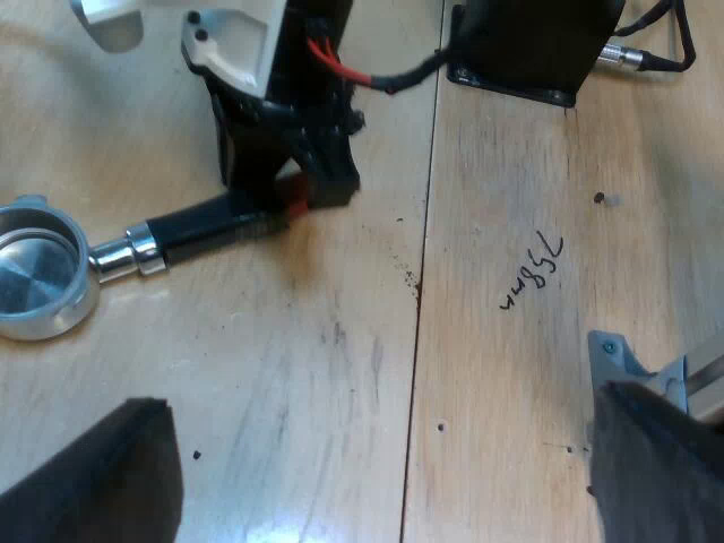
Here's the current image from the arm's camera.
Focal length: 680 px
Question: For this image, is the camera closer to the pen scribble located at (528, 274) or not, when compared with the surface at (456, 414)?
Answer: Nope.

Question: For the log: distance between the pen scribble located at (528, 274) and the surface at (456, 414)? Round it. Don't use digits.
Answer: Eleven centimetres.

Question: Which is nearest the camera out of the surface at (529, 79) and the surface at (307, 172)?
Answer: The surface at (307, 172).

Question: What's the 3D distance the surface at (407, 488) to the surface at (673, 470)? Round it. Don't use digits.
Answer: Twenty-five centimetres.

Question: Estimate how far from the lens the surface at (71, 62) is. Round it. Don't use digits.
Answer: Forty-three centimetres.

